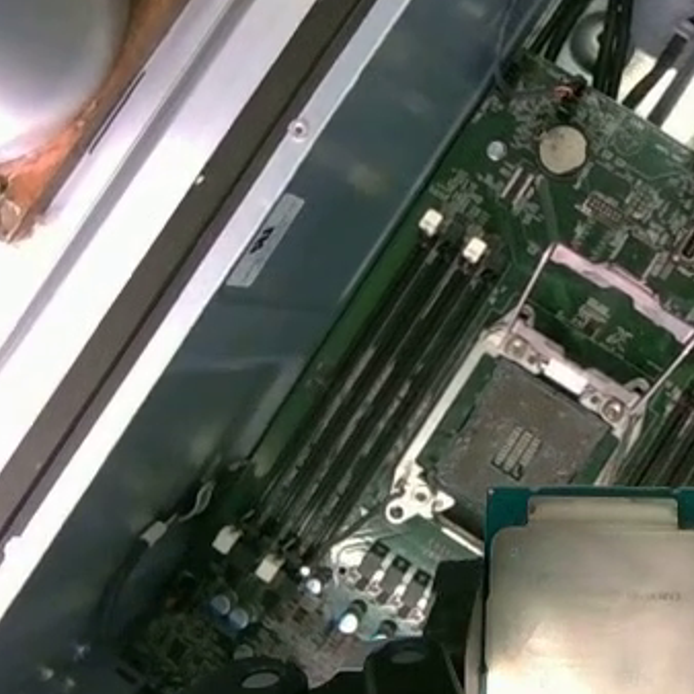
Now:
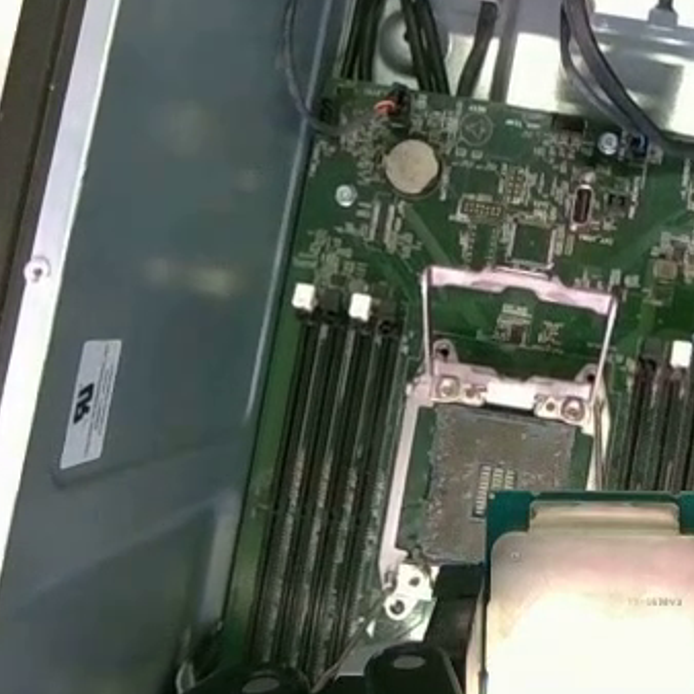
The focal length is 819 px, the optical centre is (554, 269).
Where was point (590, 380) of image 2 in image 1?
[638, 392]
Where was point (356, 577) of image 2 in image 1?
[372, 473]
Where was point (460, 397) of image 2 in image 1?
[523, 359]
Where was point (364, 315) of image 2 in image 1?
[475, 258]
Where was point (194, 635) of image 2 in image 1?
[221, 462]
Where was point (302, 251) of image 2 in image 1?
[440, 183]
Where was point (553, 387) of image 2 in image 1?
[606, 384]
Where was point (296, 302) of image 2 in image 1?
[422, 224]
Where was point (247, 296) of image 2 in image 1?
[383, 203]
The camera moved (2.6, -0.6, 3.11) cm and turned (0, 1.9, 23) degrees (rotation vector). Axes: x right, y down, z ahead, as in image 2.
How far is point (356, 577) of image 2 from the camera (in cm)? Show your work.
In image 1: (372, 473)
Lens distortion: small
Corrected for the turn = (372, 473) rotated by (0, -1.9, -23) degrees = (439, 535)
Shift in x = 439 - 356 = 83 px
Pixels from centre = 439 - 554 = -115 px
Depth = (focal length · move right - pixels from centre · move ahead) / shift = (819 · 2.6 - (-115) · 3.11) / 83 = (2129.4 - (-357.65)) / 83 = 2487.05 / 83 = 30.0 cm
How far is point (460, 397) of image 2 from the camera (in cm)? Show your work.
In image 1: (523, 359)
Lens distortion: small
Corrected for the turn = (523, 359) rotated by (0, -1.9, -23) degrees = (534, 369)
Shift in x = 534 - 460 = 74 px
Pixels from centre = 534 - 554 = -20 px
Depth = (focal length · move right - pixels from centre · move ahead) / shift = (819 · 2.6 - (-20) · 3.11) / 74 = (2129.4 - (-62.2)) / 74 = 2191.6 / 74 = 29.6 cm
